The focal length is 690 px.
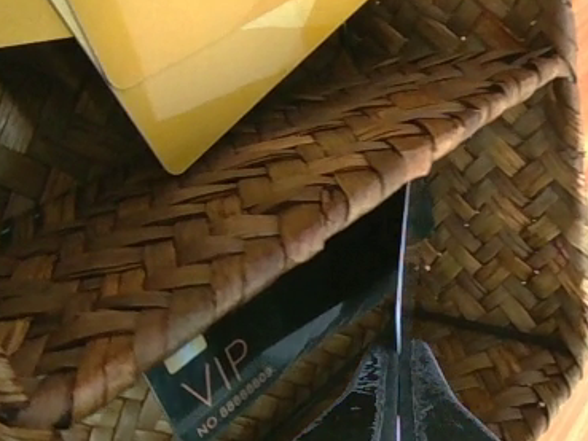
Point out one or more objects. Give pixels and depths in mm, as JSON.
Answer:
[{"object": "dark card marked VIP", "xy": [244, 370], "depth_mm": 173}]

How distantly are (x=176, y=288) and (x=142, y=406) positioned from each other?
0.090 metres

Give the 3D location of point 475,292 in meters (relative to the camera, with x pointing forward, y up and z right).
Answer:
(0.227, -0.024, 0.062)

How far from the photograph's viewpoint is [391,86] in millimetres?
178

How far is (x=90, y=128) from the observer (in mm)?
168

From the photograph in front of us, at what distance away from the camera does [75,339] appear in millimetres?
97

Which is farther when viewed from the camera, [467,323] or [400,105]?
[467,323]

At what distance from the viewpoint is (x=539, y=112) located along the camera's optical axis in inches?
7.25

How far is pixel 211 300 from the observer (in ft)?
0.321

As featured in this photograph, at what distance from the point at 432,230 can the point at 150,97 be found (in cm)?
11.7

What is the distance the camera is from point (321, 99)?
0.184m

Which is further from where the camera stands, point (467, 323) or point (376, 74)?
point (467, 323)

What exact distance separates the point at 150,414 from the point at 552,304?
0.401 feet

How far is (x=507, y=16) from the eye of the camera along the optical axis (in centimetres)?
18.0

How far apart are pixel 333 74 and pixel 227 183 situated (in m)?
0.079

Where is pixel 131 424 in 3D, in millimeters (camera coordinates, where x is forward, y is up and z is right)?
(182, -53, -41)

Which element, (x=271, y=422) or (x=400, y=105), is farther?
(x=271, y=422)

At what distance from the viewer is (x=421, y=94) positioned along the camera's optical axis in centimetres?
16.4
